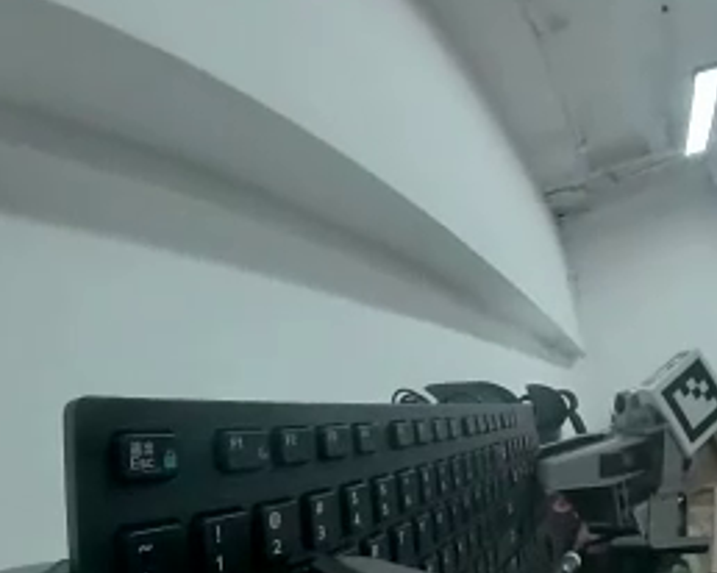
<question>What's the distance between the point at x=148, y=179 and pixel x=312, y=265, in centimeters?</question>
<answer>~35.3 centimeters</answer>
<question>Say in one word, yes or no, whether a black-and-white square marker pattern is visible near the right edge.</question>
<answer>Yes</answer>
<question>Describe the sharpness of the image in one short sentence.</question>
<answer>The image is rather soft and blurry, with little fine detail.</answer>
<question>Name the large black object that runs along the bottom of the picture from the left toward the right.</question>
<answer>It is a computer keyboard.</answer>
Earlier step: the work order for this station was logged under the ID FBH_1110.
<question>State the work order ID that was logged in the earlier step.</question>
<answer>The work order ID was FBH_1110.</answer>
